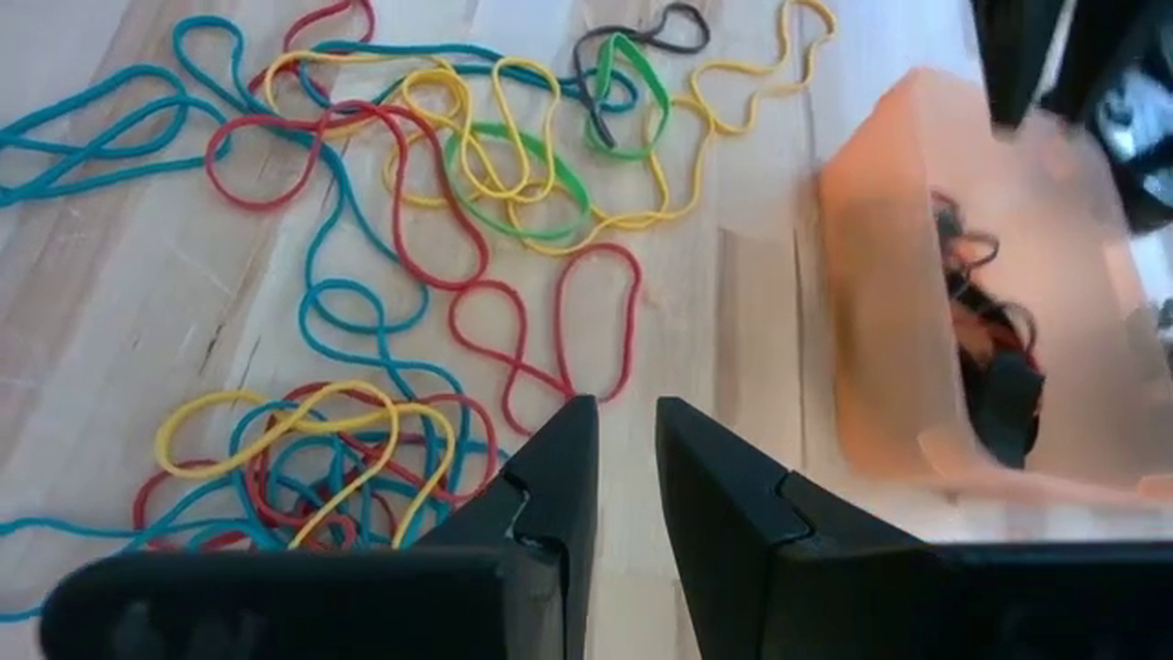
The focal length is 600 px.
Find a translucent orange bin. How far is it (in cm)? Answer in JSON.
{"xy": [1029, 184], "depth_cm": 31.6}
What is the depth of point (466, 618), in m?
0.035
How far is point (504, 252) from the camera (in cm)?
23.9
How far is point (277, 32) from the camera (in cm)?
23.8
